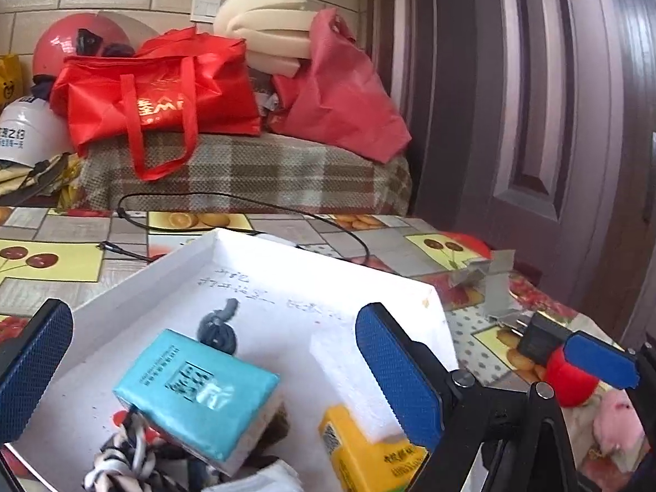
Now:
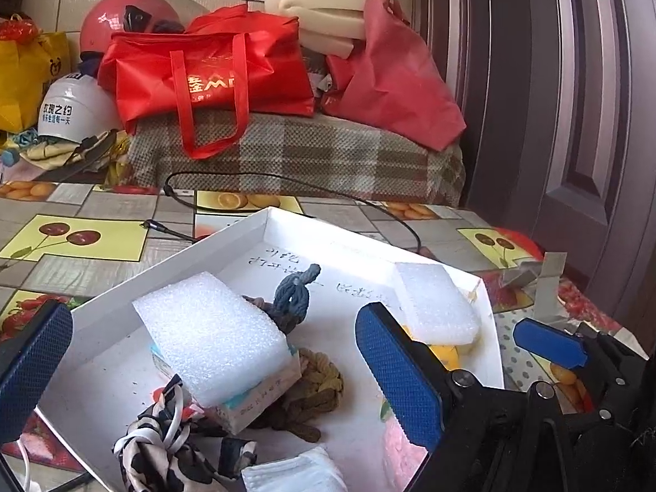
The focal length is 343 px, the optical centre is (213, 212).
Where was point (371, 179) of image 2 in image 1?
[317, 193]
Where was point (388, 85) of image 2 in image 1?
[333, 102]
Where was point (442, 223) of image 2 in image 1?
[389, 231]
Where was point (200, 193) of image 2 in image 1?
[152, 214]
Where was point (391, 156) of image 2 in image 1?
[337, 170]
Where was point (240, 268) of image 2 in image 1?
[191, 289]
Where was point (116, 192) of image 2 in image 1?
[70, 216]
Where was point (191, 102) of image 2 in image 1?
[141, 125]
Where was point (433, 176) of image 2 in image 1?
[380, 187]
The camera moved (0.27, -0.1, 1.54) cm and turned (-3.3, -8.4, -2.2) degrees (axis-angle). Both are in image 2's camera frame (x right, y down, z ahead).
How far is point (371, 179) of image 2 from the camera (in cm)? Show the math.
In image 1: (317, 193)
Lens distortion: too large to triangulate
Depth: about 63.8 cm
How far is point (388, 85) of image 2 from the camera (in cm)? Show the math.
In image 1: (333, 102)
Lens distortion: too large to triangulate
Depth: about 58.2 cm
